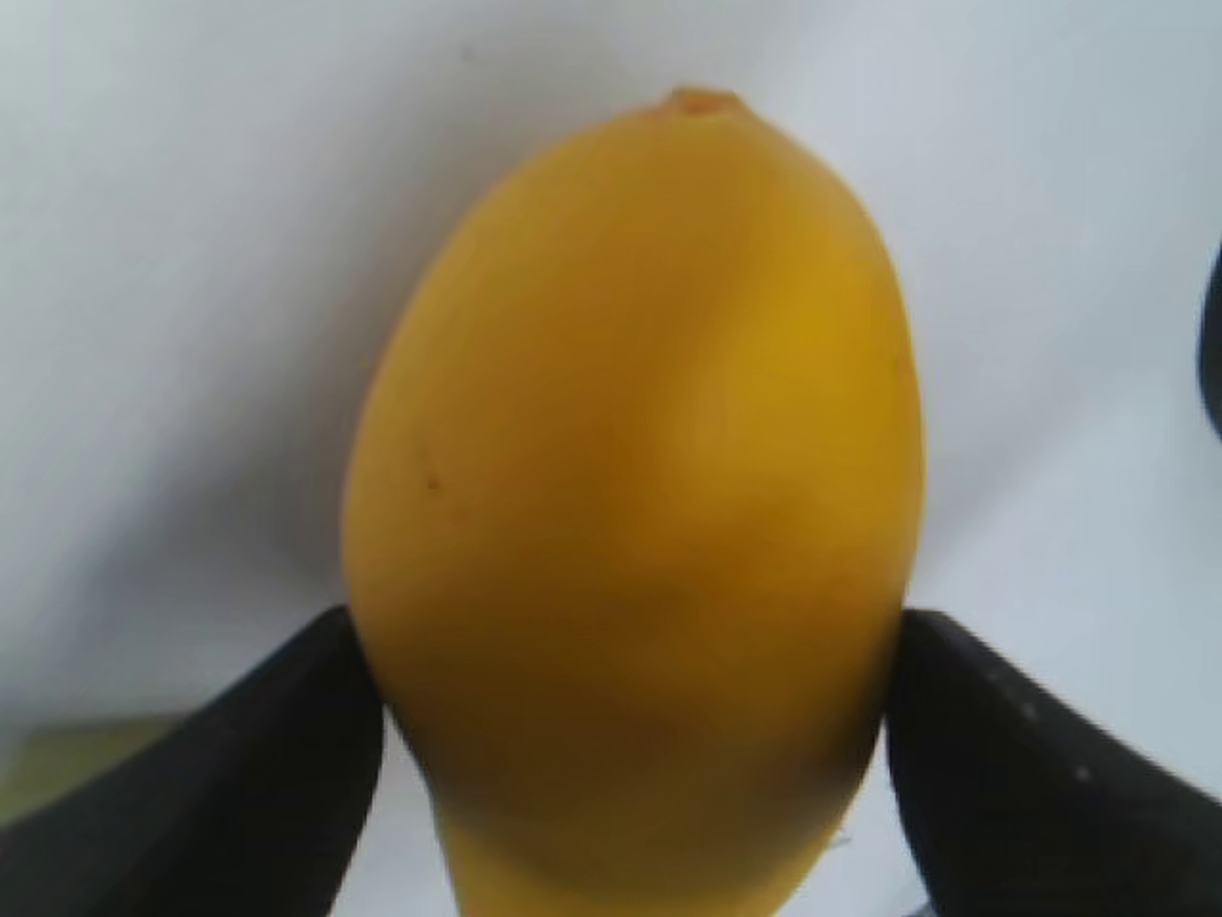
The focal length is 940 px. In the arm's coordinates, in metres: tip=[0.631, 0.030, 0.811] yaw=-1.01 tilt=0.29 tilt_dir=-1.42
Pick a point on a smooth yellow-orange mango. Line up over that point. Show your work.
Smooth yellow-orange mango: at (634, 507)
Where the gripper would land: (575, 556)
Gap right in the picture ≈ -0.007 m (measured parallel to the ground, though from here the point appears right of the landing spot)
Gap up in the picture ≈ 0.043 m
Picture right, in the arm's axes = (cos(yaw), sin(yaw)) = (cos(-1.01), sin(-1.01)) = (0.532, -0.847)
Picture up, in the arm's axes = (-sin(yaw), cos(yaw)) = (0.847, 0.532)
Move = gap right * picture right + gap up * picture up = -0.007 * (0.532, -0.847) + 0.043 * (0.847, 0.532) = (0.033, 0.029) m
New position = tip + move = (0.631, 0.030) + (0.033, 0.029) = (0.664, 0.059) m
Length of the move = sqrt(0.033^2 + 0.029^2) = 0.044 m
Lined up to begin with (within 0.02 m)? 0.044 >= 0.02, so no
